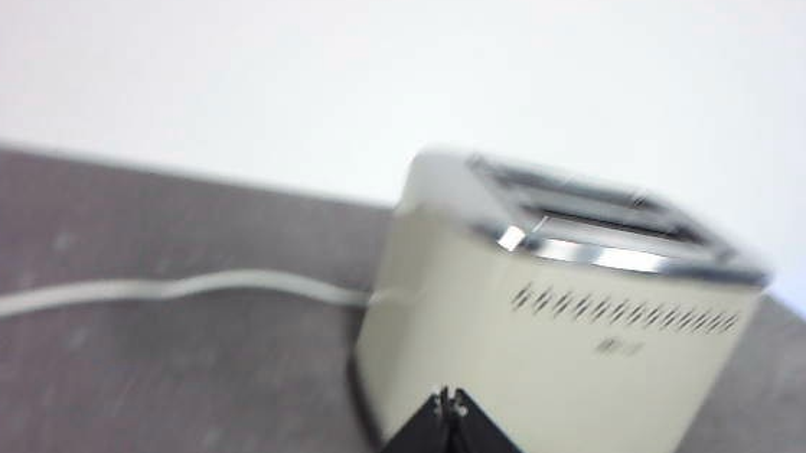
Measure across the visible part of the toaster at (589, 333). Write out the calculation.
Real span ≈ 24.5 cm
Edges: (377, 282), (722, 366)
Span in pixels = √((722 - 377)² + (366 - 282)²) = 355 px
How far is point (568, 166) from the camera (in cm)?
95.5
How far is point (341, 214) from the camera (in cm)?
78.8
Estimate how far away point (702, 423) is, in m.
0.614
